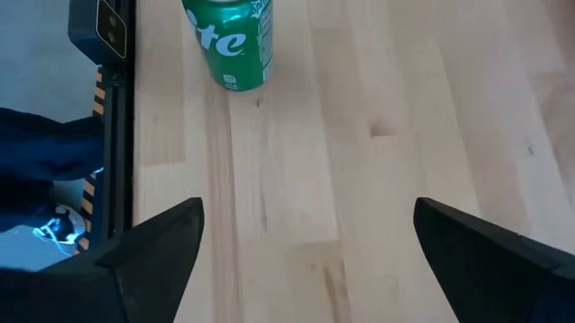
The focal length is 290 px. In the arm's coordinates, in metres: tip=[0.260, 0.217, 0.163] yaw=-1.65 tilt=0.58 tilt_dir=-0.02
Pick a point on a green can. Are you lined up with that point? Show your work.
Green can: pixel (230, 22)
Spot straight below the gripper: (305, 220)
Gap right in the picture ≈ -0.052 m
Gap up in the picture ≈ 0.129 m
Picture right, in the arm's axes = (cos(yaw), sin(yaw)) = (cos(-1.65), sin(-1.65)) = (-0.079, -0.997)
Picture up, in the arm's axes = (-sin(yaw), cos(yaw)) = (0.997, -0.079)
Move = gap right * picture right + gap up * picture up = -0.052 * (-0.079, -0.997) + 0.129 * (0.997, -0.079) = (0.133, 0.042) m
New position = tip + move = (0.260, 0.217) + (0.133, 0.042) = (0.393, 0.259) m
Length of the move = sqrt(0.133^2 + 0.042^2) = 0.139 m
Lined up (within 0.02 m)? 0.139 >= 0.02, so no
